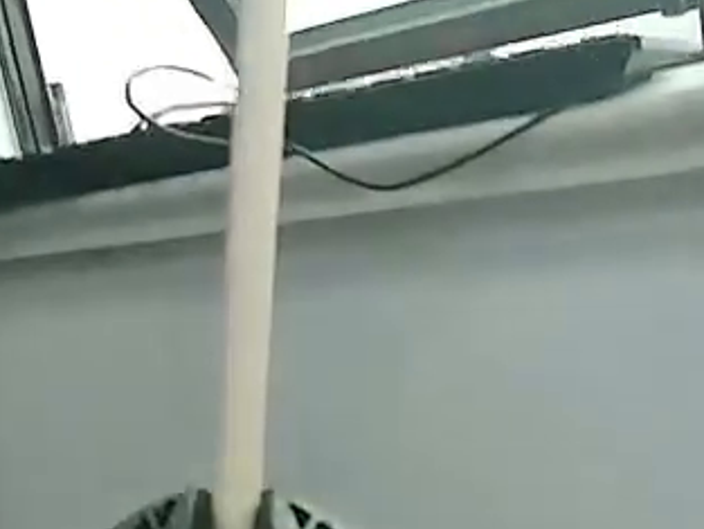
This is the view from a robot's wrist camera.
Depth reading at the surface at (525, 187)? I need it in inches. Format: JSON
=> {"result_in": 15.7}
From where this photo was taken, how far away is the surface at (19, 415)? I need it in inches. Format: JSON
=> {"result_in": 26.1}
Say the depth of the surface at (372, 118). I need it in inches. Format: JSON
=> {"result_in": 16.6}
At what distance from the camera does the surface at (511, 350) appear? I need it in inches. Format: JSON
=> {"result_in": 17.6}
Is the surface at (343, 169) nearer to the point the photo was taken from than the surface at (41, 223)? Format: JSON
=> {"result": true}
How long would a straight line from the surface at (343, 169) to the surface at (642, 149) be? I need it in inches. Format: JSON
=> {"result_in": 5.0}
